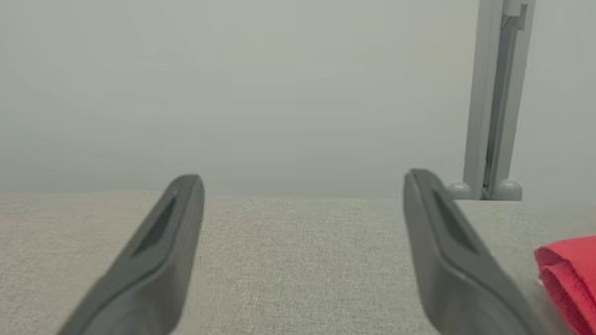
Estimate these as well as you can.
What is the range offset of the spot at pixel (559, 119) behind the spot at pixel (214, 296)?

About 34.9cm.

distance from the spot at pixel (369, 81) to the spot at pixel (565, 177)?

About 31.9cm.

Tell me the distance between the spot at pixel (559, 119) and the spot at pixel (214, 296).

About 56.6cm.

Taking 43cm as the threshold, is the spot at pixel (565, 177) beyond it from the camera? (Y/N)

Y.

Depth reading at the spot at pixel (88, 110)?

About 75.0cm.

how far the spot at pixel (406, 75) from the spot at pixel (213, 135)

About 29.5cm.

